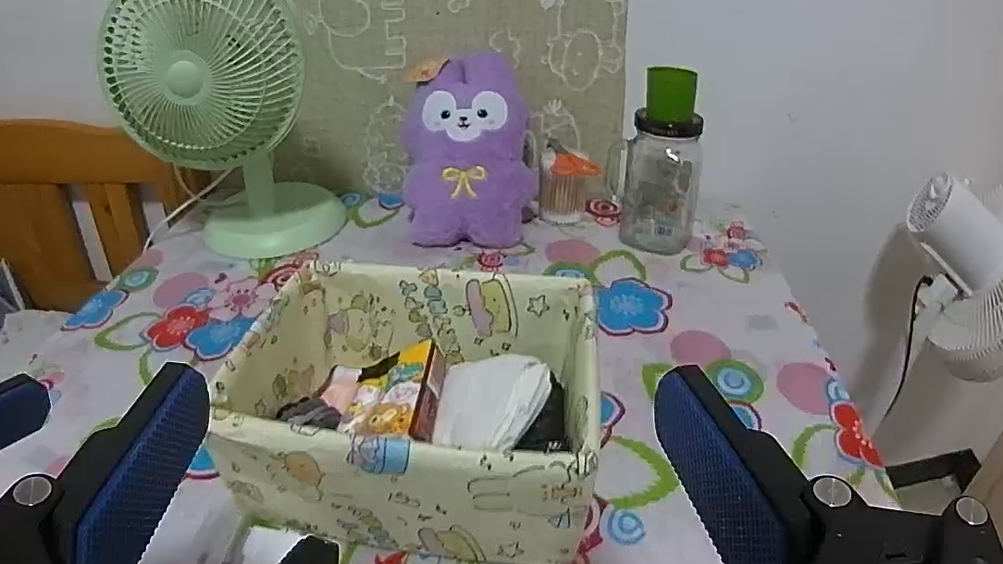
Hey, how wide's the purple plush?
0.124 meters
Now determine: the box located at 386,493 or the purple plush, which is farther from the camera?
the purple plush
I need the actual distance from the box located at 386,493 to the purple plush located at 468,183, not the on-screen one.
0.374 meters
